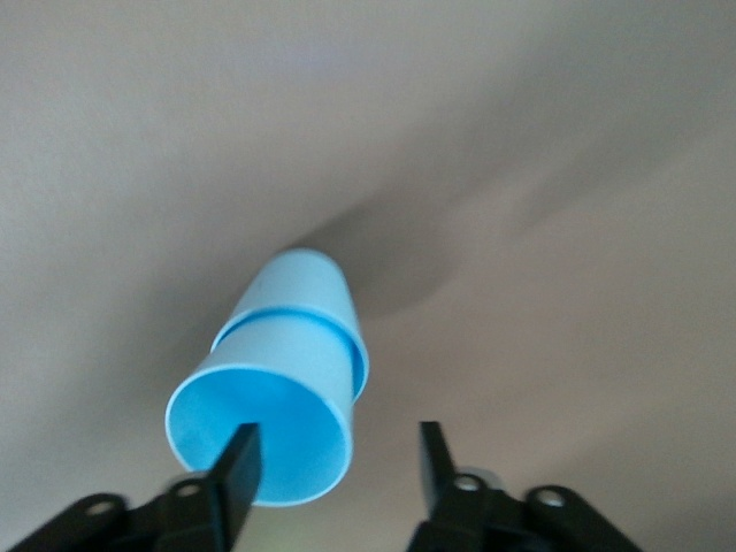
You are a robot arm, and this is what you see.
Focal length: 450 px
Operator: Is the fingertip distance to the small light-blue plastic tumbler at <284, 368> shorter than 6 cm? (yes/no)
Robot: yes
